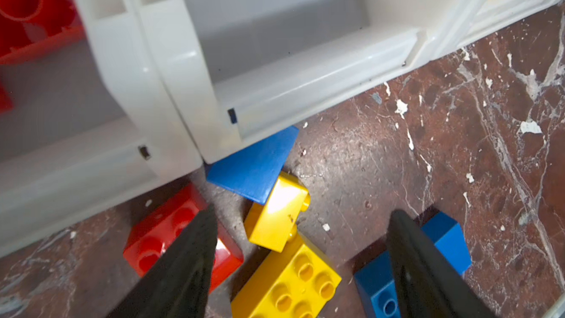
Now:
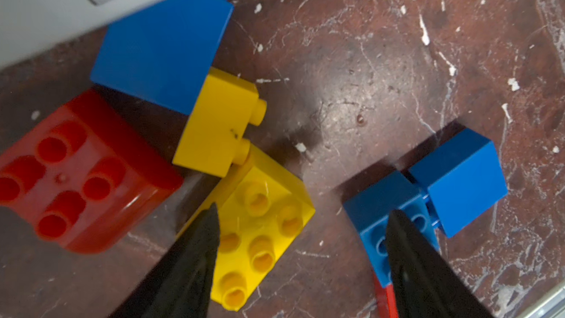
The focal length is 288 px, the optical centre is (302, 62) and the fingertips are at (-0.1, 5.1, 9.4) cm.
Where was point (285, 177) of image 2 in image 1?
[317, 252]
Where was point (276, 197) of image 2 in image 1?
[318, 267]
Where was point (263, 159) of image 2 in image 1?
[304, 237]
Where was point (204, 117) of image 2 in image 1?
[274, 206]
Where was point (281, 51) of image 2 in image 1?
[318, 154]
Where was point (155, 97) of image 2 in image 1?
[245, 193]
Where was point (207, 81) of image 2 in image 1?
[278, 181]
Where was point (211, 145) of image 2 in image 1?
[276, 227]
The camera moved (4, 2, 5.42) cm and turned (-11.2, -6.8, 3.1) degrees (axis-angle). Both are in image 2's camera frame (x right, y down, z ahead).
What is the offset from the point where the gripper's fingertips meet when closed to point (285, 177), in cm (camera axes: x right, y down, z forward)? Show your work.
Match in image 1: (317, 252)
Lens distortion: small
Corrected for the turn = (317, 252) rotated by (11.2, 6.8, -3.1) degrees = (357, 180)
Disparity in x = 357 - 285 = 72 px
Pixels from centre = 357 - 302 = 55 px
Depth = (focal length * move right - pixels from centre * move ahead) / disparity = (288 * 4 - 55 * 5.42) / 72 = (1152 - 298.1) / 72 = 853.9 / 72 = 11.9 cm
Right of the camera ≈ -0.7 cm
Down from the camera ≈ 4.4 cm
Offset = (right, down, depth) - fingertips = (-0.7, 4.4, 11.9) - (-0.1, 5.1, 9.4) = (-0.6, -0.7, 2.5) cm
Between the fingers? no
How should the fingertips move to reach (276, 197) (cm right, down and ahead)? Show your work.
Match in image 1: (318, 267)
Lens distortion: small
Corrected for the turn = (318, 267) rotated by (11.2, 6.8, -3.1) degrees = (358, 192)
Disparity in x = 358 - 276 = 82 px
Pixels from centre = 358 - 302 = 56 px
Depth = (focal length * move right - pixels from centre * move ahead) / disparity = (288 * 4 - 56 * 5.42) / 82 = (1152 - 303.52) / 82 = 848.48 / 82 = 10.3 cm
Right of the camera ≈ -0.9 cm
Down from the camera ≈ 4.5 cm
Offset = (right, down, depth) - fingertips = (-0.9, 4.5, 10.3) - (-0.1, 5.1, 9.4) = (-0.8, -0.6, 0.9) cm
Between the fingers? maybe
